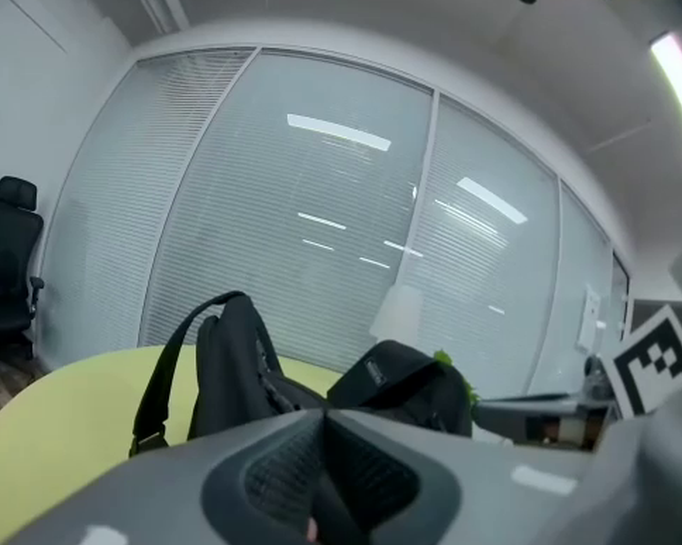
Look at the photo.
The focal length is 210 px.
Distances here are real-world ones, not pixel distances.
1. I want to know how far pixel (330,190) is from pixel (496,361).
Approx. 48 inches.
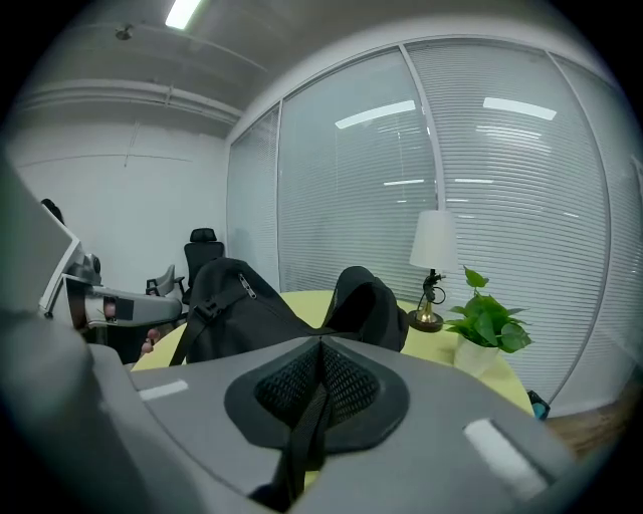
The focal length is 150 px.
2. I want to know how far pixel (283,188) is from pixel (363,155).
Approx. 26 inches.
